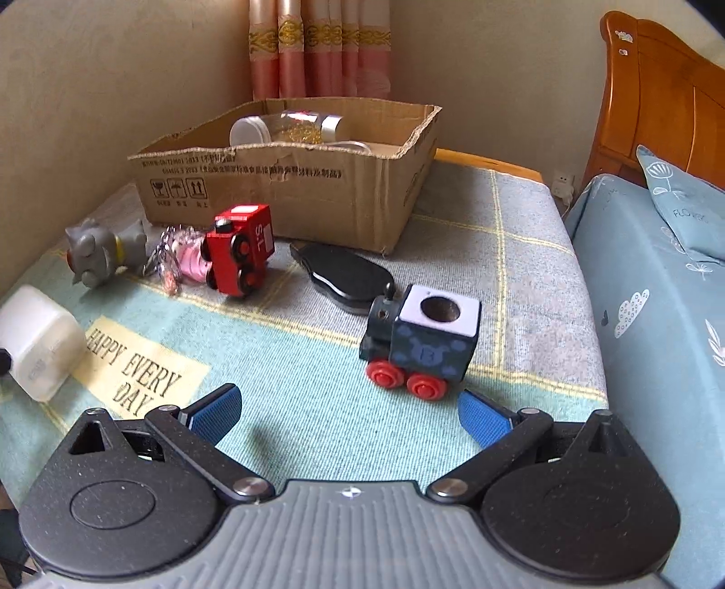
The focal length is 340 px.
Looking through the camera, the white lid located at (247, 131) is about 0.303 metres away.
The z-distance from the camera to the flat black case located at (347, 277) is 0.212 metres.
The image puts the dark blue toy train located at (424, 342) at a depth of 0.126 metres.
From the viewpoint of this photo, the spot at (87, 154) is 0.312 metres away.
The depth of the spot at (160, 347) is 0.185 metres.
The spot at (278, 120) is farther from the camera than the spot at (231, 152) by 0.174 metres.
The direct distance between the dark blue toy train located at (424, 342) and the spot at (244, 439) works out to 0.095 metres.
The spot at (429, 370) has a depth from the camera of 0.136 metres.
